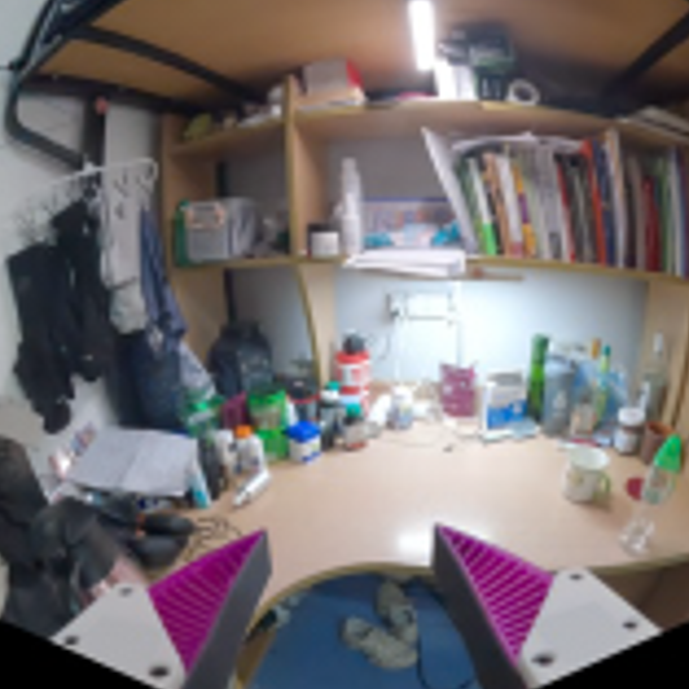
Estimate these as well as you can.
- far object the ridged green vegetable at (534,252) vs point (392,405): not in this picture
